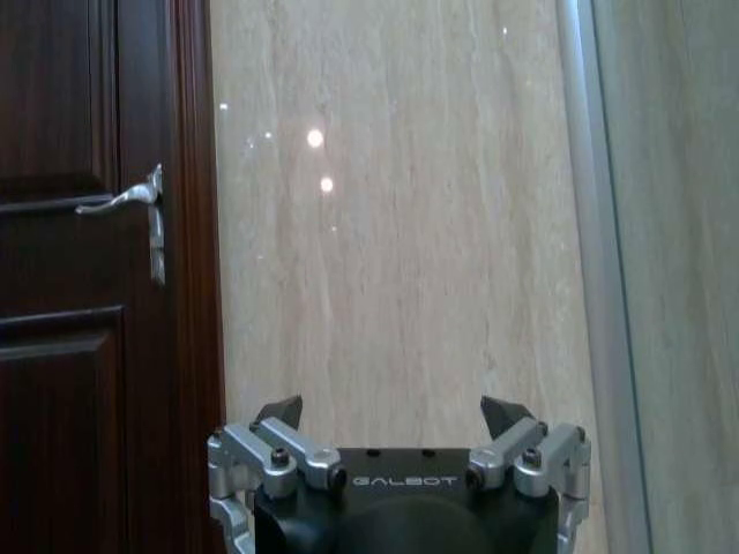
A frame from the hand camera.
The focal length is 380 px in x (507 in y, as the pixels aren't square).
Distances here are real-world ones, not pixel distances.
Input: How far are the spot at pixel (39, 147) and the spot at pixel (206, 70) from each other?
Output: I get 0.334 m.
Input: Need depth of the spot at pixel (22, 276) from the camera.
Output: Roughly 0.592 m.
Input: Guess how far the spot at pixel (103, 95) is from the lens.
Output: Around 0.615 m.
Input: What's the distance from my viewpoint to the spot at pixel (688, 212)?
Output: Looks like 0.537 m.
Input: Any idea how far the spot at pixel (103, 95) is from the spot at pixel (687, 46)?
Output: That's roughly 0.914 m.
